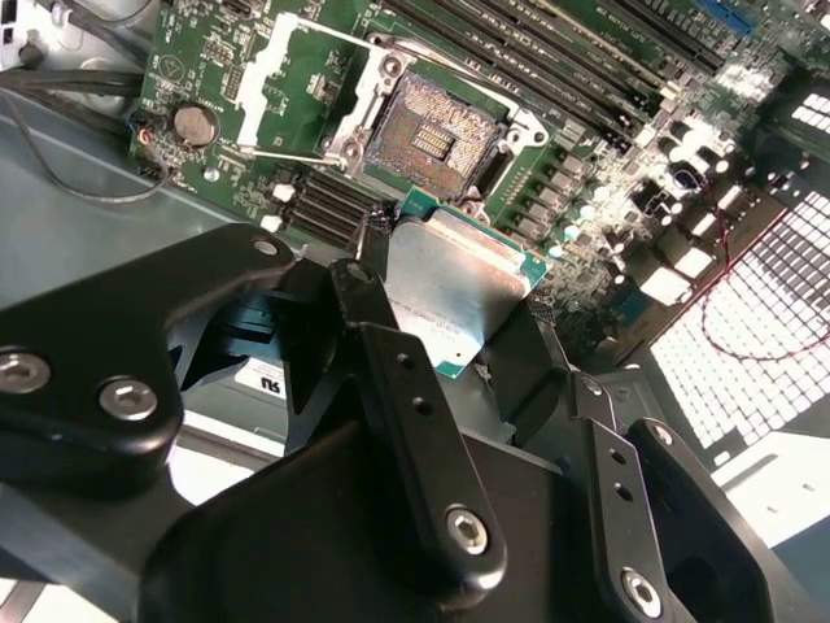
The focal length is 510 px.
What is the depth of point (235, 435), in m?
0.184
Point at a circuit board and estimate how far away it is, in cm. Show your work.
Pixel: (572, 120)
Edges: (162, 156), (730, 156)
Size in the image = 730 - 162 = 568 px
Physical size ≈ 30.4 cm
Distance from the camera = focal length · physical size / size in the image = 510 · 30.4 / 568 = 27.3 cm
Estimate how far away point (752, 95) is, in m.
0.252
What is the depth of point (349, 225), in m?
0.297
